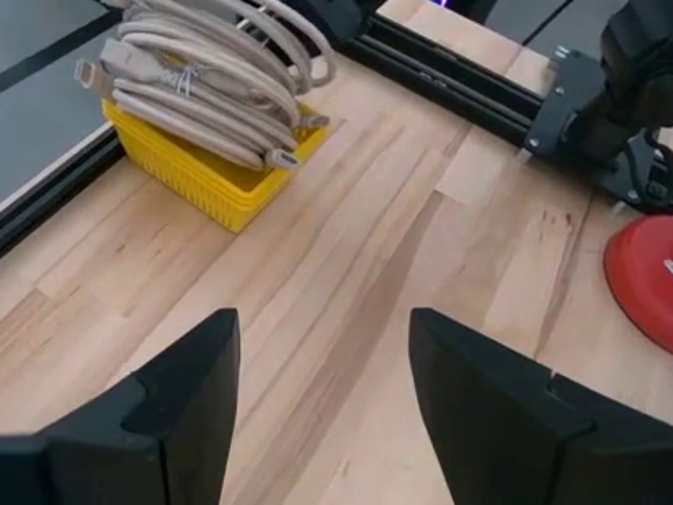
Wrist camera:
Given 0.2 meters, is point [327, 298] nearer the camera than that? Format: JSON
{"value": false}
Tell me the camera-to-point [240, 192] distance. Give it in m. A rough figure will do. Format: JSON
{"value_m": 0.39}
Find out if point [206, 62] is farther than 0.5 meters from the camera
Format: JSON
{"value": false}
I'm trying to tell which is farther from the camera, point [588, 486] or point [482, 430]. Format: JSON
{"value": "point [482, 430]"}
